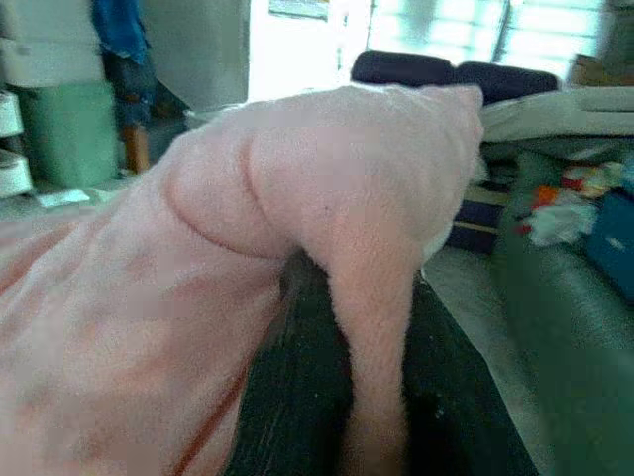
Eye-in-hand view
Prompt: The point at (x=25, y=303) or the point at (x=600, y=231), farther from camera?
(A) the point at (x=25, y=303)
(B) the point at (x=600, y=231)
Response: (B)

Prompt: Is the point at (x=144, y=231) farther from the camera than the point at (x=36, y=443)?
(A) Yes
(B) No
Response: (A)

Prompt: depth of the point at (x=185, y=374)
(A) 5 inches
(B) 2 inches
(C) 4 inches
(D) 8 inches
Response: (C)

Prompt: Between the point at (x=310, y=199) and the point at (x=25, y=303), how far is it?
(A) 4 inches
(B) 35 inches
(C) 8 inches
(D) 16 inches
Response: (A)

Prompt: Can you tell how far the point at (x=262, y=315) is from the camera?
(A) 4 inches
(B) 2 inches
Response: (A)

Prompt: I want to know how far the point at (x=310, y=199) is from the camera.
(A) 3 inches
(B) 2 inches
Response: (A)

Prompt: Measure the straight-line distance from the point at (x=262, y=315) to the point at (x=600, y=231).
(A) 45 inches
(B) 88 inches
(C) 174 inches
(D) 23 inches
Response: (A)

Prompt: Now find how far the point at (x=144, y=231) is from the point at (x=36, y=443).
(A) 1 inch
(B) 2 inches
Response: (B)

